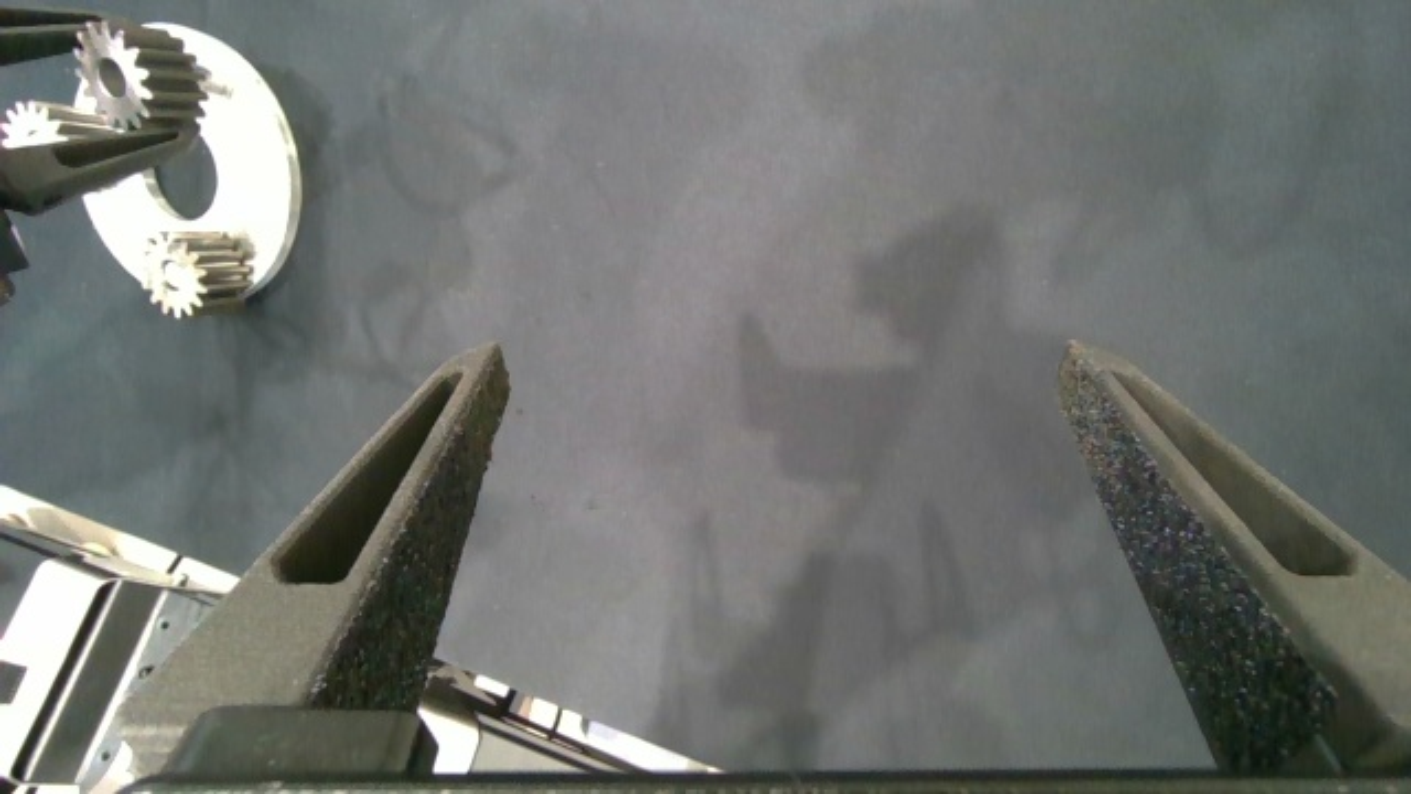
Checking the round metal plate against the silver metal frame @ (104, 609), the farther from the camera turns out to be the silver metal frame.
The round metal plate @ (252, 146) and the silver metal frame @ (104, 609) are 39.1 centimeters apart.
